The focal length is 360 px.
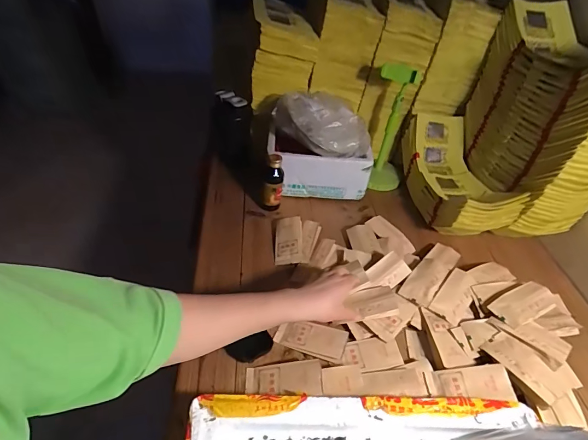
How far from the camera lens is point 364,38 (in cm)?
80.2

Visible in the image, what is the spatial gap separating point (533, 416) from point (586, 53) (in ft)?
2.281

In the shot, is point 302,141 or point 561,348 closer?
point 561,348

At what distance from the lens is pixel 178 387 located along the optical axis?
499mm

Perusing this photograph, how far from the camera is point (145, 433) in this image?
503mm

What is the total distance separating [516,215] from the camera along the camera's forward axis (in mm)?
704

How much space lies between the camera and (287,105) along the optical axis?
77.1 centimetres

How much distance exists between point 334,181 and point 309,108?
163 mm

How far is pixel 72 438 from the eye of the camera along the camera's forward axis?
1.548 feet

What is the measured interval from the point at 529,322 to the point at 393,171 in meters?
0.478

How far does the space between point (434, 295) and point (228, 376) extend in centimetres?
36.4

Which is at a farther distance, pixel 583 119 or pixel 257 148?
pixel 257 148

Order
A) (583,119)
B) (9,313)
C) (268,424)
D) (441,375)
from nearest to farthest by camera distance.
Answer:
(9,313) < (268,424) < (441,375) < (583,119)

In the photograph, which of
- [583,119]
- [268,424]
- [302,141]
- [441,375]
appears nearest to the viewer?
[268,424]

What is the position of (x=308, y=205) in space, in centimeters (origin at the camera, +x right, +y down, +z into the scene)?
(3.3, -3.3, 84.0)

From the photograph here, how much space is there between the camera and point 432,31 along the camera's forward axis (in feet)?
2.648

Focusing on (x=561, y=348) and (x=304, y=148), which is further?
(x=304, y=148)

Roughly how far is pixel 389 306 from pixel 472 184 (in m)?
0.419

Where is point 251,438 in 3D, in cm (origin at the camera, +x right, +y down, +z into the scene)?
(-5.2, 27.2, 43.5)

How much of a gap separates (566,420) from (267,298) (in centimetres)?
42.4

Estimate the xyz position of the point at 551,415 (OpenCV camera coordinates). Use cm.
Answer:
(34.3, 26.1, 47.0)

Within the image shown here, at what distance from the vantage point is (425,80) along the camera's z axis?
873 mm

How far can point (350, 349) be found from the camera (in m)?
0.562
